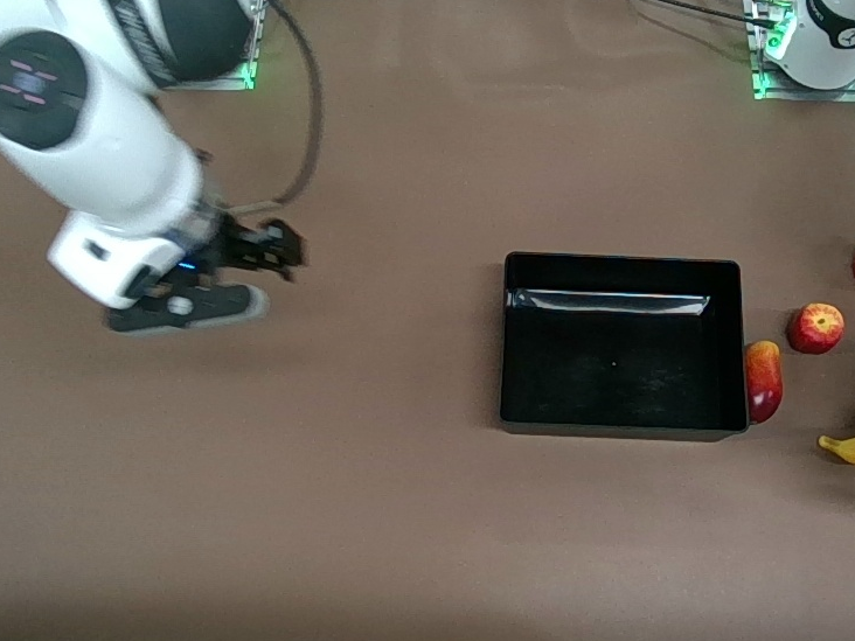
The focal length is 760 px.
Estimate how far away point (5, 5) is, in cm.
47.2
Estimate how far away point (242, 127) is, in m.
1.234
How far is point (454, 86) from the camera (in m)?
1.238
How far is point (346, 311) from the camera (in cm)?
113.1
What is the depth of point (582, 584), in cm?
100.6
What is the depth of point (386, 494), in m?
1.044
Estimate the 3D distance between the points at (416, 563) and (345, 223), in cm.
52.6
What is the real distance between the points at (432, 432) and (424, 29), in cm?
69.0
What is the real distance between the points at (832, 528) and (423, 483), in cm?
55.7
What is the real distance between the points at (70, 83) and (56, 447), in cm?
78.9
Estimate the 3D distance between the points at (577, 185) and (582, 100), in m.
0.154
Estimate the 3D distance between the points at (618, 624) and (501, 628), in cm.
15.2
